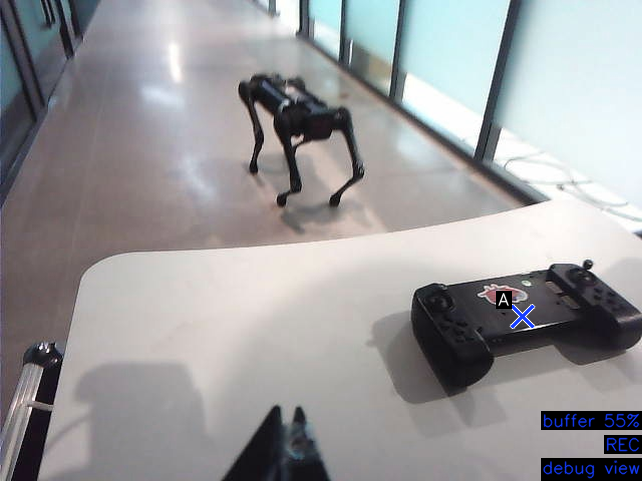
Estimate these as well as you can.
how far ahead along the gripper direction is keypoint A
299 mm

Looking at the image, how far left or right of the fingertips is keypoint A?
198 mm right

